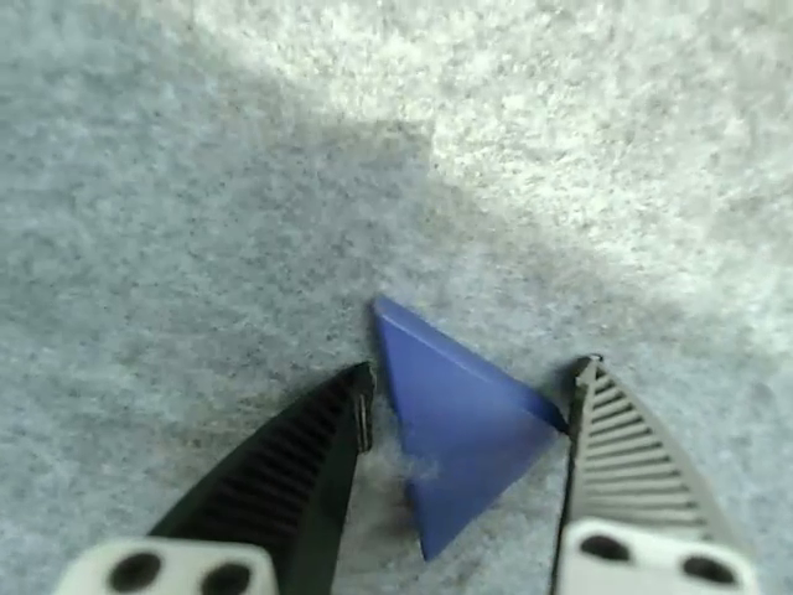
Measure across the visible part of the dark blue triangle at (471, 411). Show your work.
Actual size: about 3.1 cm
Opposite edges: (398, 429), (542, 394)
Apparent size = sqrt((542 - 398)^2 + (429 - 394)^2) = 148 px
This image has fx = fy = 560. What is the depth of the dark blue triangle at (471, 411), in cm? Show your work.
Depth = focal length * actual size / apparent size = 560 * 3.1 / 148 = 11.7 cm
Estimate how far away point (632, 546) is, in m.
0.074
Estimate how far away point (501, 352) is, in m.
0.116
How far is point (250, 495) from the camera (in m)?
0.090
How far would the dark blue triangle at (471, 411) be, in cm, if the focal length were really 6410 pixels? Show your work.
Depth = focal length * actual size / apparent size = 6410 * 3.1 / 148 = 134.3 cm
